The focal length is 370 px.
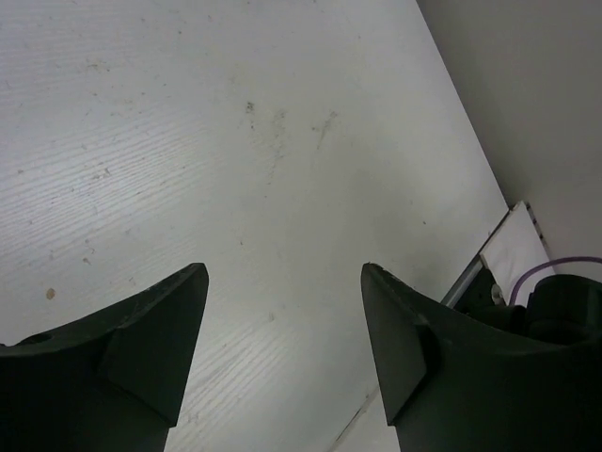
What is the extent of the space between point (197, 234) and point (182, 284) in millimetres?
137

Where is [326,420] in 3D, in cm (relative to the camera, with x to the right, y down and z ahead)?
(2.6, 15.1, 29.2)

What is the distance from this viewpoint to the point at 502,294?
488 millimetres

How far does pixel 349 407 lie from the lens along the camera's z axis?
12.16 inches

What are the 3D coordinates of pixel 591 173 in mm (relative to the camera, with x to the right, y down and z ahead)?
(432, -84, 527)

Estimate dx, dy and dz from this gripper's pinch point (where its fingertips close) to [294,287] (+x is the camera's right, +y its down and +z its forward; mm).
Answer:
(5, 29, 149)

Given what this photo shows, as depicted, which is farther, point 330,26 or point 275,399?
point 330,26

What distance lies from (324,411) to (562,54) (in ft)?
1.794

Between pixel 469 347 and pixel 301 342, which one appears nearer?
pixel 469 347

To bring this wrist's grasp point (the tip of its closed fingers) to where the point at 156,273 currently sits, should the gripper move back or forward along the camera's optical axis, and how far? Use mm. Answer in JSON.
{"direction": "forward", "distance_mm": 85}

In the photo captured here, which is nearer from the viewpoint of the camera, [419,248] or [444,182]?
[419,248]

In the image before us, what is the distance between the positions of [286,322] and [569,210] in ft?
1.737

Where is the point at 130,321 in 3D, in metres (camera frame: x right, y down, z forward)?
(-0.039, 0.022, 0.088)

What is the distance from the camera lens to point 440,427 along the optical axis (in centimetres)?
7.3

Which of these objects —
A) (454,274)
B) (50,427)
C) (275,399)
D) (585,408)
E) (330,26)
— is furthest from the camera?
(454,274)

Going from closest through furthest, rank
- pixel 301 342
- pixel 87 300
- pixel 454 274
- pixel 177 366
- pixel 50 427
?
pixel 50 427, pixel 177 366, pixel 87 300, pixel 301 342, pixel 454 274

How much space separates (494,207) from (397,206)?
23.6cm

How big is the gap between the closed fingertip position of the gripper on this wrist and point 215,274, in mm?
121

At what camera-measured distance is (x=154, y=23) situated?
0.268 metres

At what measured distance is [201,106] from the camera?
0.913ft

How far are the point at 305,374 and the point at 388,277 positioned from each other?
19.3 centimetres

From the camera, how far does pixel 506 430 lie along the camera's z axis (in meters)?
0.055

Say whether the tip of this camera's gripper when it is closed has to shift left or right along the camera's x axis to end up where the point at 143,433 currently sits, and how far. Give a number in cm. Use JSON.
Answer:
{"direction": "left", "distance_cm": 3.3}

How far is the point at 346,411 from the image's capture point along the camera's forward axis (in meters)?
0.306

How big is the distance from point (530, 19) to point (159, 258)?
22.55 inches

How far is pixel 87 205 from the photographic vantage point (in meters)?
0.218

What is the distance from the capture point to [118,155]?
0.235 m
